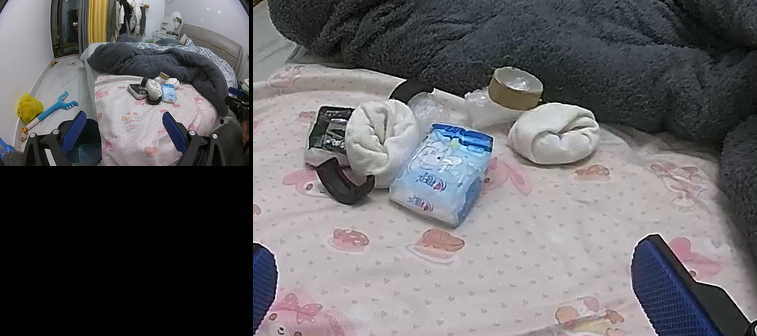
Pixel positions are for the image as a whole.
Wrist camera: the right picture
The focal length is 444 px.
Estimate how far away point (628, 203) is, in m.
0.32
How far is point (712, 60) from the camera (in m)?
0.39
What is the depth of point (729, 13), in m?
0.35
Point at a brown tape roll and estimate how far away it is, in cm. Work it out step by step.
Pixel: (515, 88)
Opposite edges: (489, 80), (541, 98)
Span in pixels = √((541 - 489)² + (98 - 80)²) = 55 px
Actual span ≈ 5.0 cm
Depth = focal length · actual span / span in pixels = 444 · 5.0 / 55 = 40.4 cm
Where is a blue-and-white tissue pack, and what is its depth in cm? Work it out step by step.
Pixel: (442, 172)
Opposite edges: (420, 217), (466, 128)
Span in pixels = √((466 - 420)² + (217 - 128)²) = 100 px
Actual span ≈ 7.8 cm
Depth = focal length · actual span / span in pixels = 444 · 7.8 / 100 = 34.6 cm
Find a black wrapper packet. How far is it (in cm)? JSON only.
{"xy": [325, 133], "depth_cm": 37.4}
